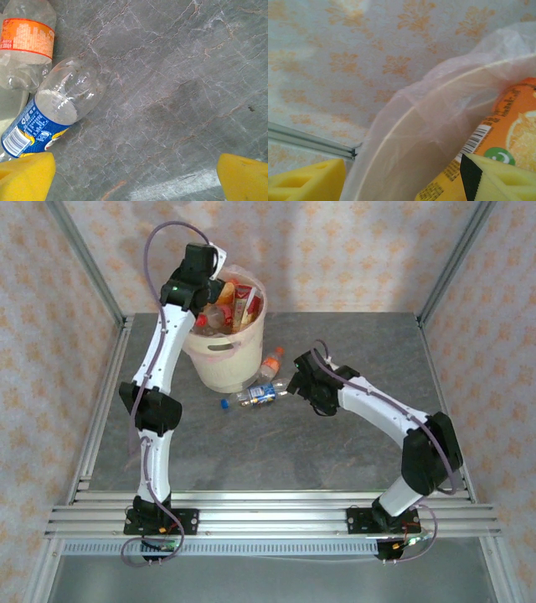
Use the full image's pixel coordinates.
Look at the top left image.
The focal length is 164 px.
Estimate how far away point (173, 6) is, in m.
0.189
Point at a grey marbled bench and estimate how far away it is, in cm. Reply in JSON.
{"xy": [175, 84], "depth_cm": 19.3}
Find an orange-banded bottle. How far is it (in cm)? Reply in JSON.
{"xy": [25, 42], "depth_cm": 19.4}
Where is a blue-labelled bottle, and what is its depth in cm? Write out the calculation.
Pixel: (54, 113)
Edges: (33, 98), (70, 126)
Size in the image = √((70 − 33)² + (126 − 98)²) = 46 px
Real size ≈ 5.2 cm
Depth = focal length × real size ÷ size in the image = 164 × 5.2 ÷ 46 = 18.5 cm
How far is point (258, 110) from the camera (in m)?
0.171
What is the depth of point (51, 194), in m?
0.257
